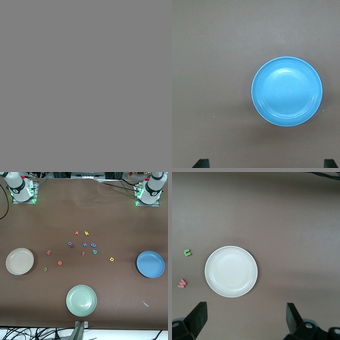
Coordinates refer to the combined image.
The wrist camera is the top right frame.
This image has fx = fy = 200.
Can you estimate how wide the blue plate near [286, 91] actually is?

20.0cm

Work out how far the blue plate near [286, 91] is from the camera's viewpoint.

56.3cm

